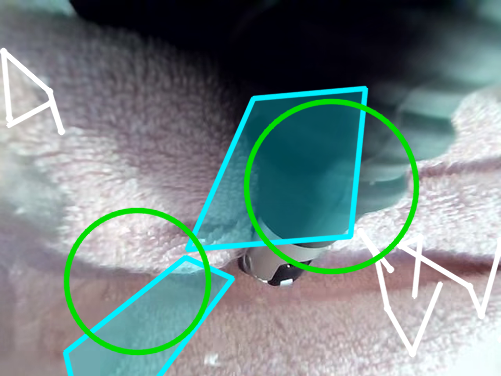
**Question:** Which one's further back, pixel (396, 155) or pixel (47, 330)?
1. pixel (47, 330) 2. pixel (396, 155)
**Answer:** 1. pixel (47, 330)

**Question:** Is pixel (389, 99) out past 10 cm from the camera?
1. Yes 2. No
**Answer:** 2. No

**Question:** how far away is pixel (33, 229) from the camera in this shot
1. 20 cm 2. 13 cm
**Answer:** 2. 13 cm

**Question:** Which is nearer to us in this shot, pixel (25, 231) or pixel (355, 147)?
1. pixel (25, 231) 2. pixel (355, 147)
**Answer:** 2. pixel (355, 147)

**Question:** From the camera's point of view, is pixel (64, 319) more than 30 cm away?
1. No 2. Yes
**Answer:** 1. No

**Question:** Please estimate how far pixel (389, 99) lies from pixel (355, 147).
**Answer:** 2 cm

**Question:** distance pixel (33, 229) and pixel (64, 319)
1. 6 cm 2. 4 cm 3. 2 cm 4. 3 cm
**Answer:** 1. 6 cm

